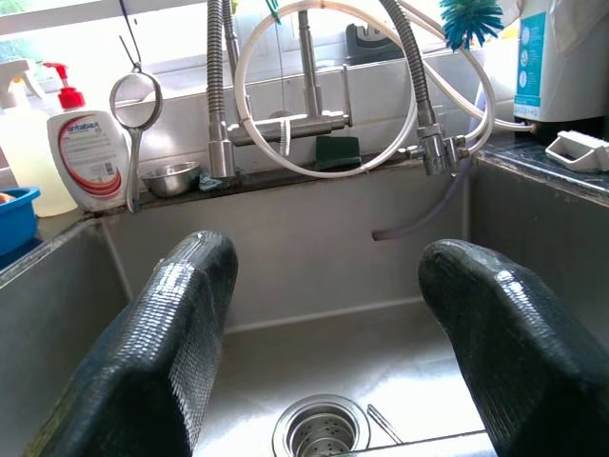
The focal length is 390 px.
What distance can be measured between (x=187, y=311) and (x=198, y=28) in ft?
1.924

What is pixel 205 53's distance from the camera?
59.6cm

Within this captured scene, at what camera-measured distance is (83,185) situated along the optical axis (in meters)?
0.505

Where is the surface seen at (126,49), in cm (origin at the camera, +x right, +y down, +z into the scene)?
(-23.5, -23.0, 49.9)

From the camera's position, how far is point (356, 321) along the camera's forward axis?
23.00 inches

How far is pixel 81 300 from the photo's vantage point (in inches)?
17.97

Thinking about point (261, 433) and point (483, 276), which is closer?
point (483, 276)

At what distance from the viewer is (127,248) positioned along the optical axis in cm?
54.4

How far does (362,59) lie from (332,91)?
0.339 ft

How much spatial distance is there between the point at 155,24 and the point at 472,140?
44.6 cm

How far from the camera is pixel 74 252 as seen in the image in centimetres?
45.8

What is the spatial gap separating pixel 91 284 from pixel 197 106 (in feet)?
0.898

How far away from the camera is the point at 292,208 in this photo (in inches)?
21.15

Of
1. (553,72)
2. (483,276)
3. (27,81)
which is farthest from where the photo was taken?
(27,81)

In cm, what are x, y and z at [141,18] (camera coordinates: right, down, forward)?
(-22.4, -28.2, 51.8)

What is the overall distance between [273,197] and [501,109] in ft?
1.092

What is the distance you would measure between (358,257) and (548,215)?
0.261 meters

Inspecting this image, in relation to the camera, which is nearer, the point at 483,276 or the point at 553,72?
the point at 483,276

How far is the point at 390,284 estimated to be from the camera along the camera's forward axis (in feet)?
1.928

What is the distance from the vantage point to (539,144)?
458mm

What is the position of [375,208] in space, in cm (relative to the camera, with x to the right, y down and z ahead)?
(9.7, -2.6, 54.2)

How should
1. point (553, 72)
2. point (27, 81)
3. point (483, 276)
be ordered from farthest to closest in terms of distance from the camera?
point (27, 81), point (553, 72), point (483, 276)

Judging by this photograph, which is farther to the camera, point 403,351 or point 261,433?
point 403,351
